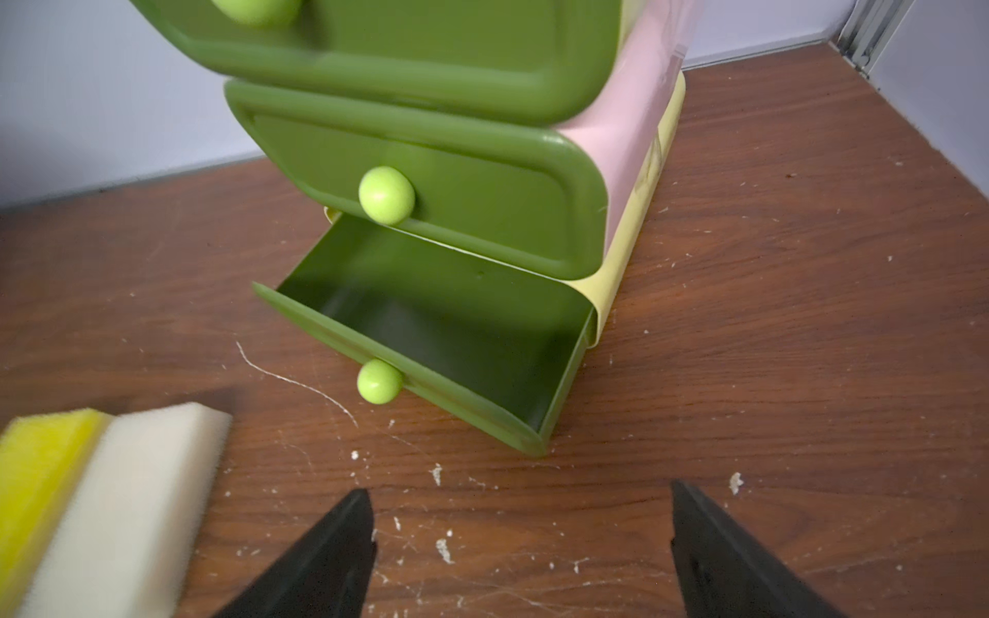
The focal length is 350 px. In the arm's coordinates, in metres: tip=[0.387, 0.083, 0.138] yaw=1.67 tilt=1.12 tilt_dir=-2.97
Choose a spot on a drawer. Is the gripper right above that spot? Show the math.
Drawer: pixel (516, 61)
Spot straight below the gripper: (540, 548)
Error right in the picture: about 0.011 m, ignoring height (the point only appears left of the landing spot because of the viewpoint)
Error up in the picture: about 0.092 m
Picture right, in the arm's axes = (cos(yaw), sin(yaw)) = (cos(1.67), sin(1.67)) = (-0.099, 0.995)
Picture up, in the arm's axes = (-sin(yaw), cos(yaw)) = (-0.995, -0.099)
Move = error right * picture right + error up * picture up = 0.011 * (-0.099, 0.995) + 0.092 * (-0.995, -0.099) = (-0.093, 0.002) m
Goal = tip + move = (0.387, 0.083) + (-0.093, 0.002) = (0.294, 0.085) m
Length of the move = sqrt((-0.093)^2 + 0.002^2) = 0.093 m
Lined up (within 0.02 m)? 0.093 >= 0.02, so no
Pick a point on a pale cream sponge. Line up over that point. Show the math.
Pale cream sponge: pixel (111, 571)
Spot straight below the gripper: (540, 548)
Error right in the picture: about -0.236 m
Error up in the picture: about -0.012 m
Picture right, in the arm's axes = (cos(yaw), sin(yaw)) = (cos(1.67), sin(1.67)) = (-0.099, 0.995)
Picture up, in the arm's axes = (-sin(yaw), cos(yaw)) = (-0.995, -0.099)
Move = error right * picture right + error up * picture up = -0.236 * (-0.099, 0.995) + (-0.012) * (-0.995, -0.099) = (0.035, -0.234) m
Goal = tip + move = (0.387, 0.083) + (0.035, -0.234) = (0.422, -0.151) m
Length of the move = sqrt(0.035^2 + (-0.234)^2) = 0.237 m
Lined up before moving (within 0.02 m)? 0.237 >= 0.02, so no
